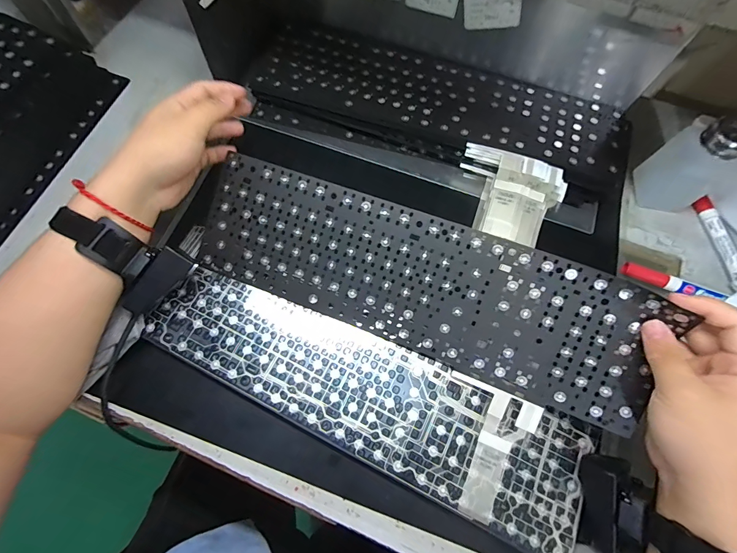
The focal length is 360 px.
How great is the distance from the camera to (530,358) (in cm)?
32.0

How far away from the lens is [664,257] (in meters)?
0.427

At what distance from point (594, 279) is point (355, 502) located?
0.275m

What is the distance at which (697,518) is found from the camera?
24.6cm

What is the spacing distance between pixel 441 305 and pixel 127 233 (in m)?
0.283

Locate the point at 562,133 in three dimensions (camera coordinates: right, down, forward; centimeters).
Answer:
(22.6, -16.6, 43.5)

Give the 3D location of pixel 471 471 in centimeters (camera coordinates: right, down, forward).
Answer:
(8.9, 17.1, 31.2)

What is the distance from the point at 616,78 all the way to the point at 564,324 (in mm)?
328

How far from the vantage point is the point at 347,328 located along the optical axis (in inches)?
13.92

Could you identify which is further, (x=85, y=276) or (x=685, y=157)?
(x=685, y=157)

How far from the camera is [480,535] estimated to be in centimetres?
29.5

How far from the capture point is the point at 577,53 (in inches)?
17.53

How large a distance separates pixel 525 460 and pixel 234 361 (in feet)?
0.917

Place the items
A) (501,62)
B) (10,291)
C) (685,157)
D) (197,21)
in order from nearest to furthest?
(10,291), (197,21), (685,157), (501,62)

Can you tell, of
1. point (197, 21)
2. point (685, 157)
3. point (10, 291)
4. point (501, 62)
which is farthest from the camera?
point (501, 62)

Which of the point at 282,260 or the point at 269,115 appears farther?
the point at 269,115

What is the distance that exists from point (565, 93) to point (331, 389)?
46.3 cm

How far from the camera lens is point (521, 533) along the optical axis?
0.295 meters

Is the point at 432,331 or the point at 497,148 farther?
the point at 497,148

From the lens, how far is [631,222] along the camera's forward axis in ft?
1.438

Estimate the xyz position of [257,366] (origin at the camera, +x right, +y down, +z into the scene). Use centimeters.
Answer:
(-10.6, 8.6, 33.4)

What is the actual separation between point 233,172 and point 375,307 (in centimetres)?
19.7

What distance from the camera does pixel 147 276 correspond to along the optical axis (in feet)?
1.063
